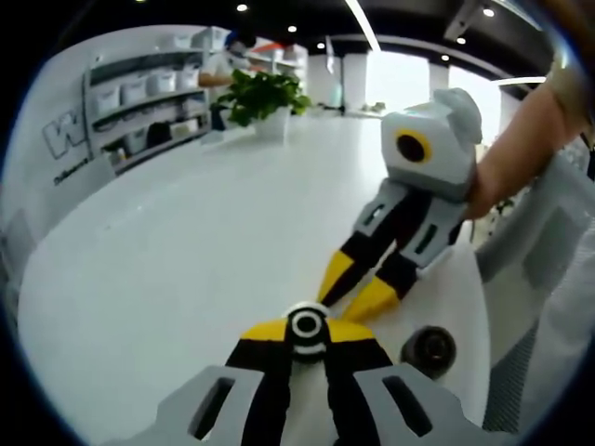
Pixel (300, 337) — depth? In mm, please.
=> 109 mm or so.
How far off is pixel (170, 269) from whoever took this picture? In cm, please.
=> 18.2 cm from the camera.
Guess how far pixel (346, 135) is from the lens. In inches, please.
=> Somewhere near 29.6 in.
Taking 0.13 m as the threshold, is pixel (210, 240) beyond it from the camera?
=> yes
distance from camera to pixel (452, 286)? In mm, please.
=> It's 153 mm away.
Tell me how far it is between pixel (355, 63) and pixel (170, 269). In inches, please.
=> roughly 222.0 in
